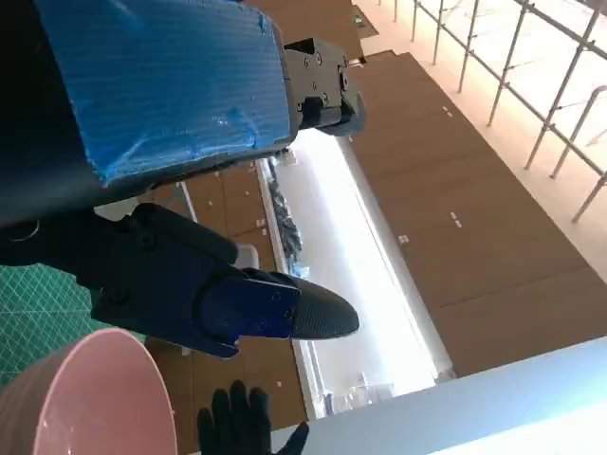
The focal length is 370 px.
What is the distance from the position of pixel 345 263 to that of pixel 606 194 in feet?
5.763

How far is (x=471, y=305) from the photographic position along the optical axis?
1841 mm

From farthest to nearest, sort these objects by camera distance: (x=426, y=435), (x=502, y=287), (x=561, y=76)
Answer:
(x=561, y=76)
(x=502, y=287)
(x=426, y=435)

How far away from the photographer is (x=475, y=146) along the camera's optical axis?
8.026 ft

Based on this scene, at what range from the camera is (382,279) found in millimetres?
2379

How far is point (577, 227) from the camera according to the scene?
2.491 meters

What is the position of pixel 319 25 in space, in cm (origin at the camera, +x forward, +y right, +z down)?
(409.8, 18.6, -227.1)

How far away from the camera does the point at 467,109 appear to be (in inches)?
135.01

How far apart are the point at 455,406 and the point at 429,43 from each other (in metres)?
4.265

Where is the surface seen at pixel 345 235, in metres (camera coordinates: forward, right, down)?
(2.660, 0.309, 0.041)

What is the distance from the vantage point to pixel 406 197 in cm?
235.1

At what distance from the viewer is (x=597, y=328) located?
5.411 feet

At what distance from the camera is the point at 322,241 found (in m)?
2.682

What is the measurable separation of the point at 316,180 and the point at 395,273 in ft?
4.123

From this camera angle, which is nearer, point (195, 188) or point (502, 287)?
point (502, 287)

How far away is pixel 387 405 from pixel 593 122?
8.502 ft

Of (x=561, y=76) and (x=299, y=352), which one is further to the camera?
(x=561, y=76)

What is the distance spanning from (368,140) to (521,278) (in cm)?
140.4

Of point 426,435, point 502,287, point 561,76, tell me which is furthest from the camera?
point 561,76

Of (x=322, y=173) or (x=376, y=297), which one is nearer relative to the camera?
(x=376, y=297)

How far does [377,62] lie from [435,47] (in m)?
1.074

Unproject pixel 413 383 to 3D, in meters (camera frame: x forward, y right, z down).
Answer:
(1.967, 0.593, 0.817)

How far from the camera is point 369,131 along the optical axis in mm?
2794
